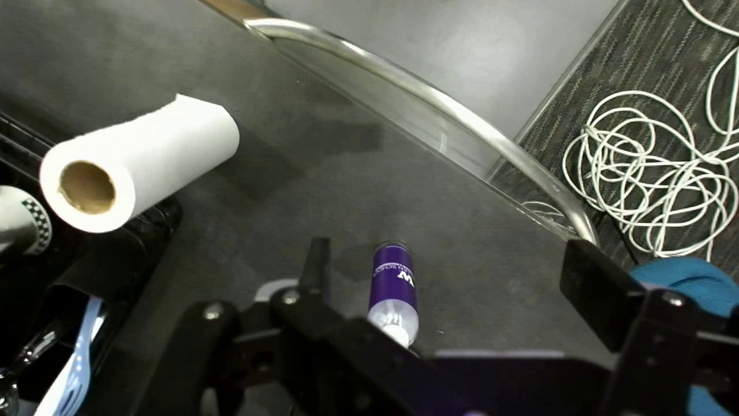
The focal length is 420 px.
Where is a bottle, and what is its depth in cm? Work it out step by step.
Pixel: (394, 283)
Opposite edges: (369, 295), (416, 295)
Size in pixels = 416 − 369 = 47 px
Actual size ≈ 4.5 cm
Distance = focal length × actual size ÷ size in pixels = 420 × 4.5 ÷ 47 = 40.2 cm
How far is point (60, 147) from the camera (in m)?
0.279
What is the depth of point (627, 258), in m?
1.421
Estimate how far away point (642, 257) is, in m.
1.414
